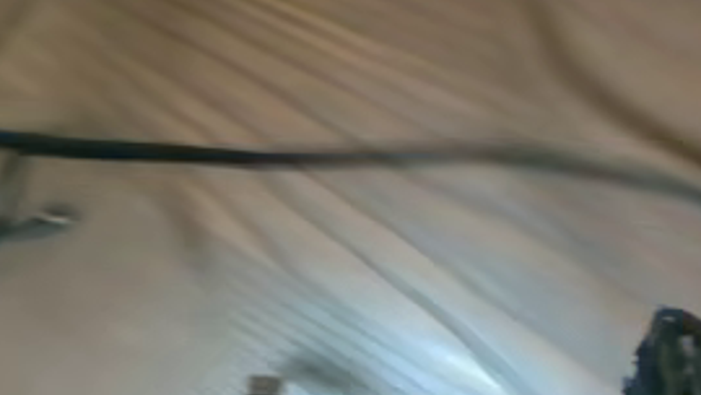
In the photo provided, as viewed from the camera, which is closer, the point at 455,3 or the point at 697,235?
the point at 697,235

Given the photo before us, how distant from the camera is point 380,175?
0.289 m

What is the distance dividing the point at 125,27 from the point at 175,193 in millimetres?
75

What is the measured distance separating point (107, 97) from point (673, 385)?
29.6cm

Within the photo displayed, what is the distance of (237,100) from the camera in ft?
1.039

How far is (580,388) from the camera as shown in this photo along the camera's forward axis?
0.260 meters

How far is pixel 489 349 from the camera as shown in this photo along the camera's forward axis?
10.73 inches

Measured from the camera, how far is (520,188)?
10.50 inches

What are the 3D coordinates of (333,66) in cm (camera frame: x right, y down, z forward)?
(-0.6, -4.7, 29.7)

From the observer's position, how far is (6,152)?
14.96 inches

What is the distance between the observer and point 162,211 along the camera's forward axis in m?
0.335

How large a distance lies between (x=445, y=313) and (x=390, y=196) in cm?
4.1

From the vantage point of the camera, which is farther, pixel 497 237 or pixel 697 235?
pixel 497 237

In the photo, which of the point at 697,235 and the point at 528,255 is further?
the point at 528,255

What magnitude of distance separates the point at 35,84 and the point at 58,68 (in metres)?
0.017

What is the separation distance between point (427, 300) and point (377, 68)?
78 mm

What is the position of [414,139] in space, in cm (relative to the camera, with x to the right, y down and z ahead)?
(2.0, -2.0, 28.3)

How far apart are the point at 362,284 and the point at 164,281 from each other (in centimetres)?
8.8

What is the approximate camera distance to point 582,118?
0.844 feet

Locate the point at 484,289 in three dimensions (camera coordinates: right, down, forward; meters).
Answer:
(0.041, 0.028, 0.273)

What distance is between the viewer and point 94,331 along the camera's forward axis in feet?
1.156
